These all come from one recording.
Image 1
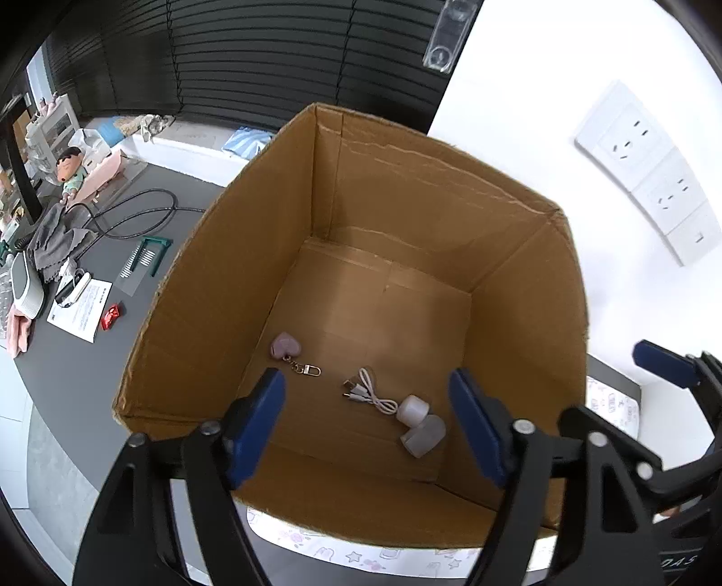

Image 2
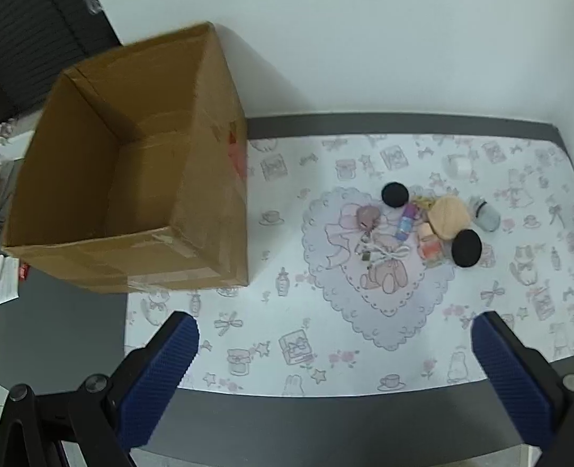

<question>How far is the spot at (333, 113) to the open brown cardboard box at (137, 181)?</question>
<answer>The Euclidean distance from the spot at (333, 113) to the open brown cardboard box at (137, 181) measures 36 cm.</answer>
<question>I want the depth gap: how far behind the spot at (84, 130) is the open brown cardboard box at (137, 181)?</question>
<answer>Seen from the camera, the open brown cardboard box at (137, 181) lies further off than the spot at (84, 130) by about 7 cm.</answer>
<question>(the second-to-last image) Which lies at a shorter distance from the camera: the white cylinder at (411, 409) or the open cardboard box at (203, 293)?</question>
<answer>Of the open cardboard box at (203, 293) and the white cylinder at (411, 409), the one nearer the lens is the open cardboard box.</answer>
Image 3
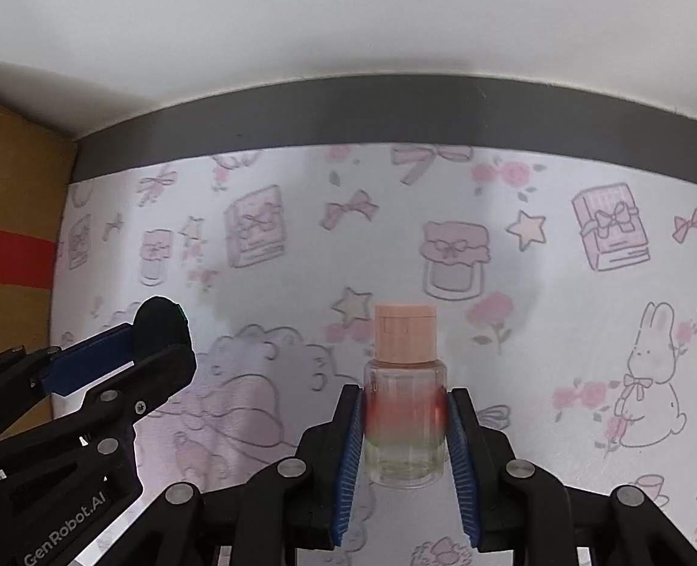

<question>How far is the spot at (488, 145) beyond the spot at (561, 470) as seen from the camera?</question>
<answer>The camera's distance to the spot at (488, 145) is greater than its distance to the spot at (561, 470) by 3 cm.</answer>
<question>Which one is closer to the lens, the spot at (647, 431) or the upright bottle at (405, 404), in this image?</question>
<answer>For the spot at (647, 431) versus the upright bottle at (405, 404), closer to the camera is the upright bottle at (405, 404).</answer>
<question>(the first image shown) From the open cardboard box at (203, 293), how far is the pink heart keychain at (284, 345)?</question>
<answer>distance from the open cardboard box at (203, 293) to the pink heart keychain at (284, 345) is roughly 15 cm</answer>
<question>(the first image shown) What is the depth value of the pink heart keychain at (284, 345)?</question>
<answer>The camera is separated from the pink heart keychain at (284, 345) by 30 cm.</answer>
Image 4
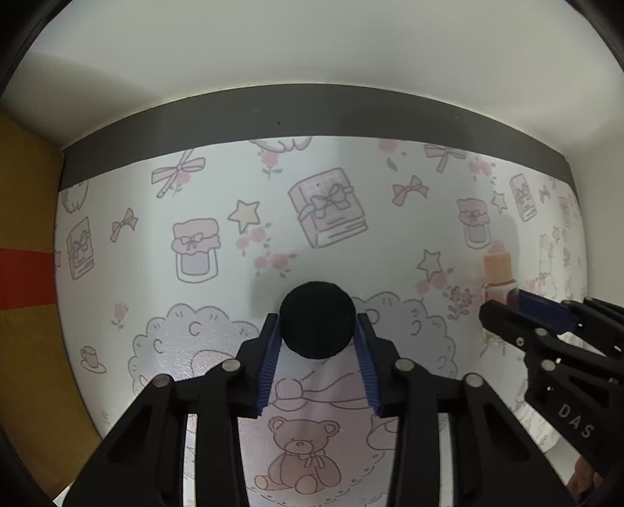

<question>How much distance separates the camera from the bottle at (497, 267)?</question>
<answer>The bottle at (497, 267) lies at roughly 12 cm from the camera.</answer>
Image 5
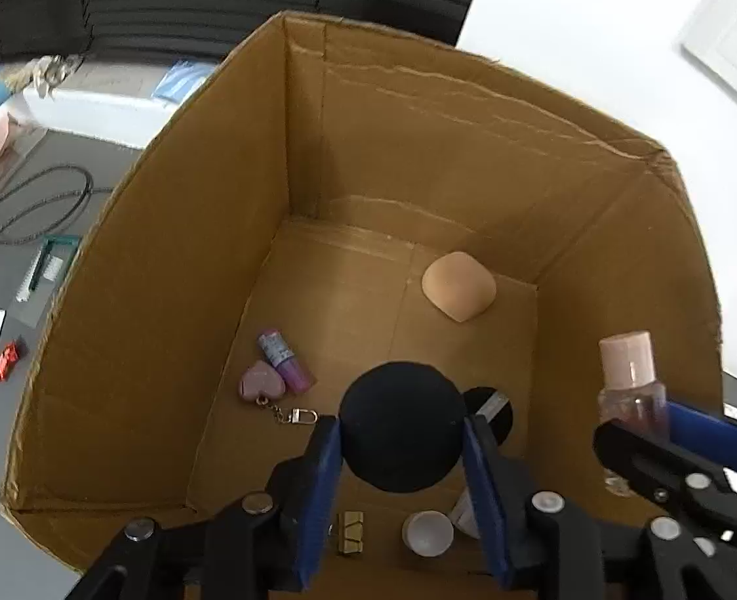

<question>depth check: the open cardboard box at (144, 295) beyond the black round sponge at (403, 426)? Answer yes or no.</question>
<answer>yes</answer>
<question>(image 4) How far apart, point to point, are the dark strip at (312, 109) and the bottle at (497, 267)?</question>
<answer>In the real scene, the dark strip at (312, 109) and the bottle at (497, 267) are separated by 16 cm, point to point.</answer>
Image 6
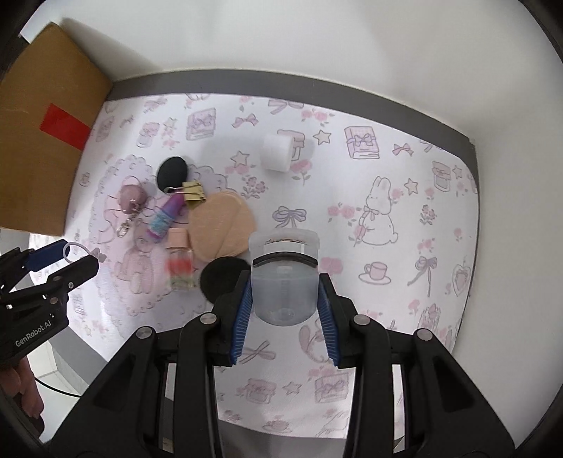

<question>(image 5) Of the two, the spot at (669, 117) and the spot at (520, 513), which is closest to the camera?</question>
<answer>Between the spot at (669, 117) and the spot at (520, 513), the one more in the foreground is the spot at (520, 513).</answer>
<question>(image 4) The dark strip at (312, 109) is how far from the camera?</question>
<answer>The range from the camera to the dark strip at (312, 109) is 14 cm.</answer>
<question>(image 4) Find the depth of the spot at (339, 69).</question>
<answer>The spot at (339, 69) appears at a camera distance of 13 cm.</answer>
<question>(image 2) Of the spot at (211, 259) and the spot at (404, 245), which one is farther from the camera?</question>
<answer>Seen from the camera, of the spot at (404, 245) and the spot at (211, 259) the further one is the spot at (404, 245).</answer>
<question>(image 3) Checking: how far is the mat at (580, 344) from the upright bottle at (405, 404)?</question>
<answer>Going straight from the mat at (580, 344) to the upright bottle at (405, 404) covers 10 cm.</answer>
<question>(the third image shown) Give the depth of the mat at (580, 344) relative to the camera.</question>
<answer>The mat at (580, 344) sits 14 cm from the camera.</answer>
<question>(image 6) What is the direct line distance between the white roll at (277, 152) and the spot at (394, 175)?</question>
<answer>The white roll at (277, 152) and the spot at (394, 175) are 13 cm apart.</answer>
